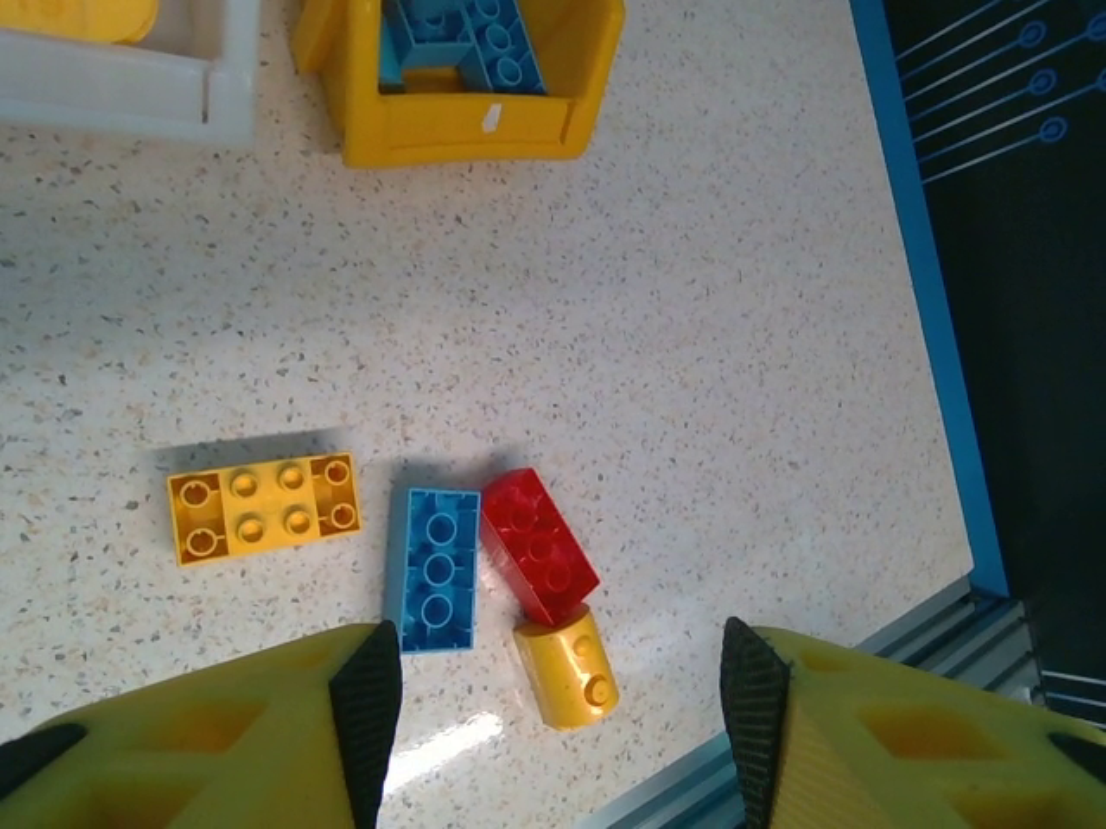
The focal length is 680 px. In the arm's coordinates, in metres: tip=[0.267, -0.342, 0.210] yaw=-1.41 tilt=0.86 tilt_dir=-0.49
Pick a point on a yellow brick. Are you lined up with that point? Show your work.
Yellow brick: pixel (265, 508)
Spot straight below the gripper: (267, 577)
Error right in the picture: about -0.006 m
Error up in the picture: about 0.026 m
Picture right, in the arm's axes = (cos(yaw), sin(yaw)) = (cos(-1.41), sin(-1.41)) = (0.160, -0.987)
Picture up, in the arm's axes = (-sin(yaw), cos(yaw)) = (0.987, 0.160)
Move = error right * picture right + error up * picture up = -0.006 * (0.160, -0.987) + 0.026 * (0.987, 0.160) = (0.025, 0.010) m
Goal = tip + move = (0.267, -0.342) + (0.025, 0.010) = (0.292, -0.332) m
Length of the move = sqrt(0.025^2 + 0.010^2) = 0.027 m
Lined up (within 0.02 m)? 0.027 >= 0.02, so no
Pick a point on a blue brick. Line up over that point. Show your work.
Blue brick: pixel (441, 567)
Spot straight below the gripper: (267, 577)
Error right in the picture: about 0.063 m
Error up in the picture: about 0.004 m
Picture right, in the arm's axes = (cos(yaw), sin(yaw)) = (cos(-1.41), sin(-1.41)) = (0.160, -0.987)
Picture up, in the arm's axes = (-sin(yaw), cos(yaw)) = (0.987, 0.160)
Move = error right * picture right + error up * picture up = 0.063 * (0.160, -0.987) + 0.004 * (0.987, 0.160) = (0.014, -0.062) m
Goal = tip + move = (0.267, -0.342) + (0.014, -0.062) = (0.281, -0.404) m
Length of the move = sqrt(0.014^2 + (-0.062)^2) = 0.064 m
Lined up already (within 0.02 m)? 0.064 >= 0.02, so no
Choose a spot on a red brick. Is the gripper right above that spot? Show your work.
Red brick: pixel (538, 544)
Spot straight below the gripper: (267, 577)
Error right in the picture: about 0.107 m
Error up in the picture: about 0.013 m
Picture right, in the arm's axes = (cos(yaw), sin(yaw)) = (cos(-1.41), sin(-1.41)) = (0.160, -0.987)
Picture up, in the arm's axes = (-sin(yaw), cos(yaw)) = (0.987, 0.160)
Move = error right * picture right + error up * picture up = 0.107 * (0.160, -0.987) + 0.013 * (0.987, 0.160) = (0.030, -0.104) m
Goal = tip + move = (0.267, -0.342) + (0.030, -0.104) = (0.297, -0.446) m
Length of the move = sqrt(0.030^2 + (-0.104)^2) = 0.108 m
Lined up (within 0.02 m)? 0.108 >= 0.02, so no
